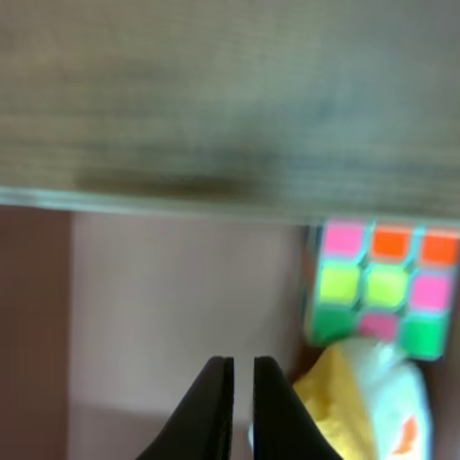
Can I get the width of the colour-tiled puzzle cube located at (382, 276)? Approximately 57 mm.
